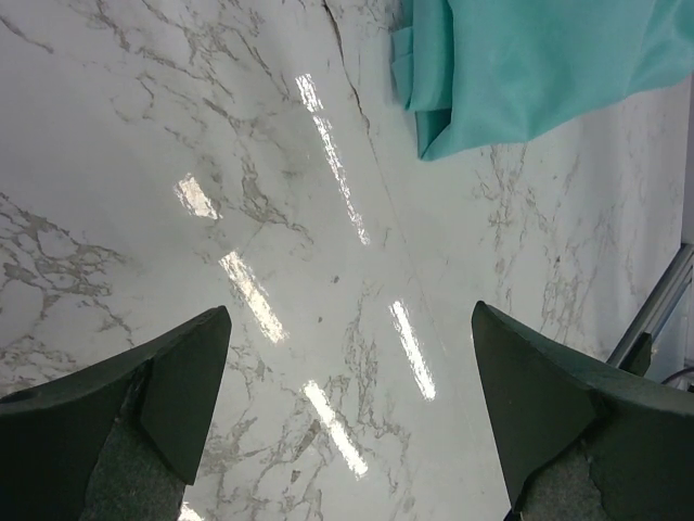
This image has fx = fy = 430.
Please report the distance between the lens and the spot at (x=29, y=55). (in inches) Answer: 5.2
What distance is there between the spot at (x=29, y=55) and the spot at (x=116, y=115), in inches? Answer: 1.1
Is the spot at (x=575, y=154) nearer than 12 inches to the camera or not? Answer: no
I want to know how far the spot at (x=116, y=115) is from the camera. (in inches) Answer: 5.9
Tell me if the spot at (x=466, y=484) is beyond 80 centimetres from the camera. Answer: no
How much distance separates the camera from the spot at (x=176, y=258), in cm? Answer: 17.3
